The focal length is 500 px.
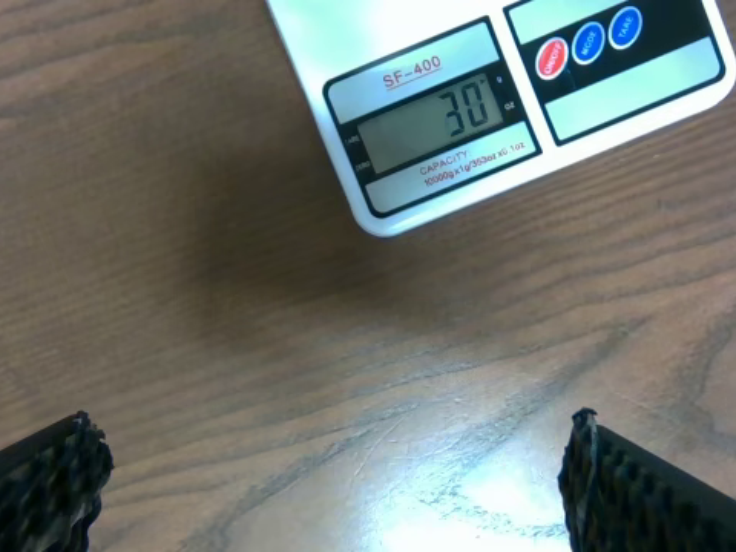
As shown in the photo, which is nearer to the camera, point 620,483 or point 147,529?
point 620,483

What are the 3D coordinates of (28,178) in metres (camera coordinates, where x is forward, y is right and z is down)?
(0.207, -0.149, -0.043)

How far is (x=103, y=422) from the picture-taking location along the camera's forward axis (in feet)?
0.652

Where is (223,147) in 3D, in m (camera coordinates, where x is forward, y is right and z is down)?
(0.207, -0.061, -0.054)

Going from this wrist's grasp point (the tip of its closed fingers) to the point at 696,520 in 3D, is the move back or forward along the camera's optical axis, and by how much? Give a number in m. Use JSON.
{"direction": "back", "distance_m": 0.027}

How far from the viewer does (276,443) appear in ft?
0.646

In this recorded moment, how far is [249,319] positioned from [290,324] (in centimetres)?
1.7

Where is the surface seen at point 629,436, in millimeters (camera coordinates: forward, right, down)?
(195, 99, 61)

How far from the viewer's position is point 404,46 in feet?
0.613

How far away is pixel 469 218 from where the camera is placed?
202 mm

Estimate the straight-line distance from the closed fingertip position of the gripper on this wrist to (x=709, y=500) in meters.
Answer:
0.059

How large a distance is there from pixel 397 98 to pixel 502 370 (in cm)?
11.1

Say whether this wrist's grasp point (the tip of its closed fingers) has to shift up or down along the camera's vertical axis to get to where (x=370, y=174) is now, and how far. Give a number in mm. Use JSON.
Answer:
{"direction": "up", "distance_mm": 72}

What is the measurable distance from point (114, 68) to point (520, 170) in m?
0.177

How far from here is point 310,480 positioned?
0.642ft

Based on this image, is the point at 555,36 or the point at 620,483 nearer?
the point at 620,483

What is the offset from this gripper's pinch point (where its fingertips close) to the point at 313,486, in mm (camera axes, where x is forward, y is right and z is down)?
(100, -15, 50)

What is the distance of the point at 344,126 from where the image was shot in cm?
18.7

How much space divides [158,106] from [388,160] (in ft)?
0.342

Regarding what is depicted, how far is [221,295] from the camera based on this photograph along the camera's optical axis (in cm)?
20.2

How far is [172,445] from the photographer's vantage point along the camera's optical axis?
19.8 cm

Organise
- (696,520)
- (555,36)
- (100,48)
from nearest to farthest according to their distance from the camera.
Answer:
1. (696,520)
2. (555,36)
3. (100,48)

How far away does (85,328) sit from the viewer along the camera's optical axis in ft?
0.663

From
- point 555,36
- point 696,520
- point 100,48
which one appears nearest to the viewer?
point 696,520

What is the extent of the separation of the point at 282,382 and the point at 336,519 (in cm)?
5.7

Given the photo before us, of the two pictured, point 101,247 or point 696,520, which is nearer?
point 696,520

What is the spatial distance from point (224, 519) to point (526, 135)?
0.622 ft
